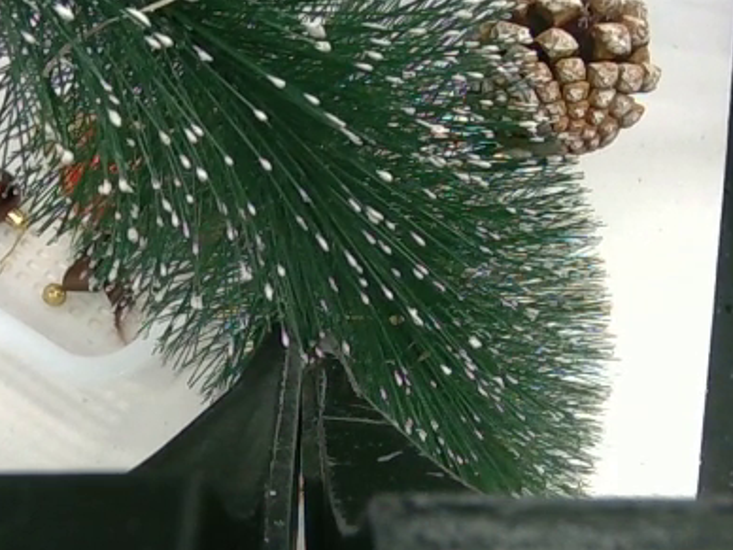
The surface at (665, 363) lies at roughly 0.405 m from the camera.
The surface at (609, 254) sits 0.442 m from the camera.
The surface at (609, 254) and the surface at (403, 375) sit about 0.320 m from each other.
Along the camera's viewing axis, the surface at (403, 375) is 0.153 m out.
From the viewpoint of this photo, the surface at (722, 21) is 0.538 m away.
